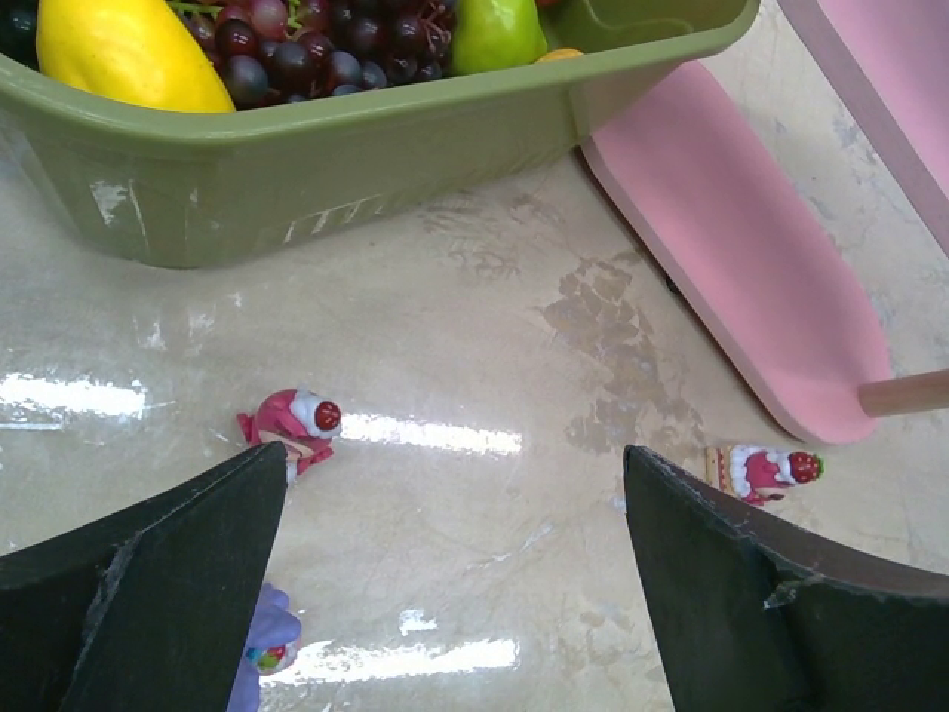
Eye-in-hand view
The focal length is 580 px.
**camera to the red dotted cap at x=328, y=411 distance pls
A rough figure will do.**
It's roughly 26 centimetres from the lens.

**Does the red dotted cap at x=328, y=411 lie left or right of the jaws?**
That's left.

**How far is the pink toy at x=298, y=419 from where the fingertips are? A rough figure will do.**
13 centimetres from the fingertips.

